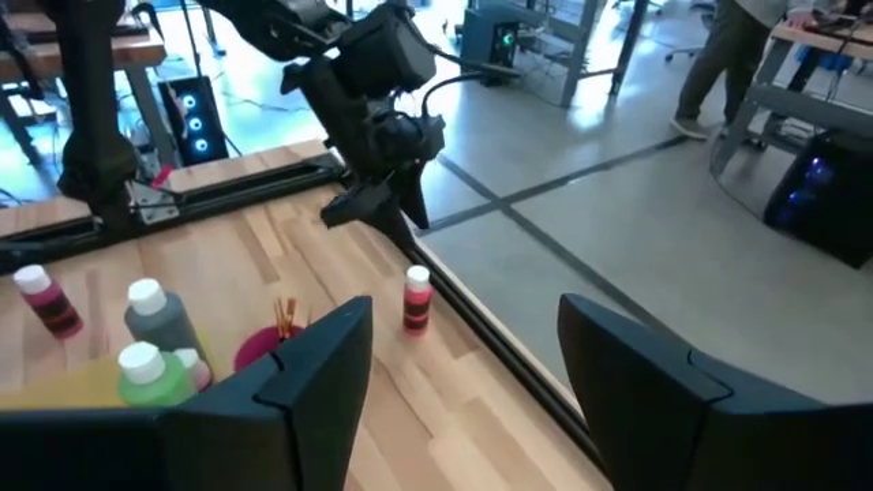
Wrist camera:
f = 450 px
[request] How do I get my jaws over to the white cap near (141, 360)? Need all three directions. Report lengths in cm. No need to be exact.
[reply] 24 cm left / 15 cm down / 19 cm forward
